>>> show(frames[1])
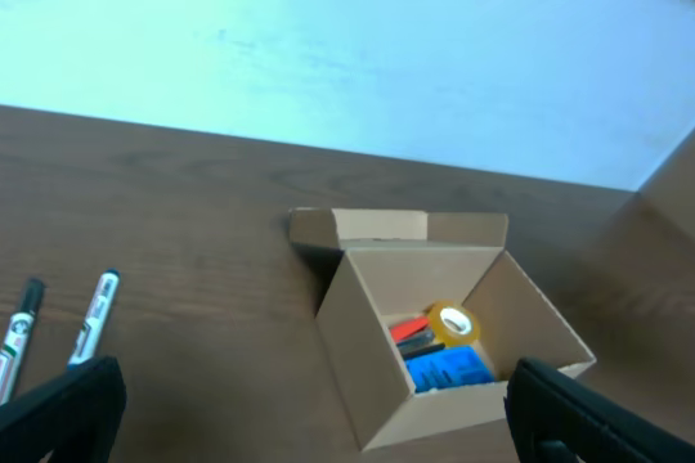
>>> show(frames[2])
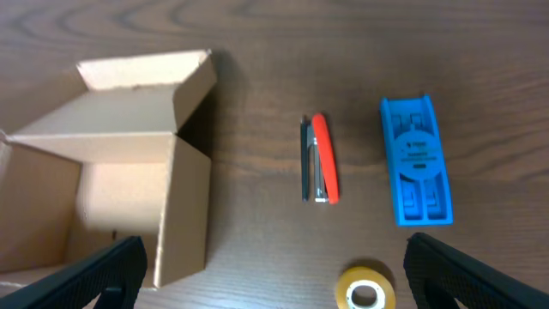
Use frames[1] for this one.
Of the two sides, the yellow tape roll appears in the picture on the right.
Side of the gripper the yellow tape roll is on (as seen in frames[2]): right
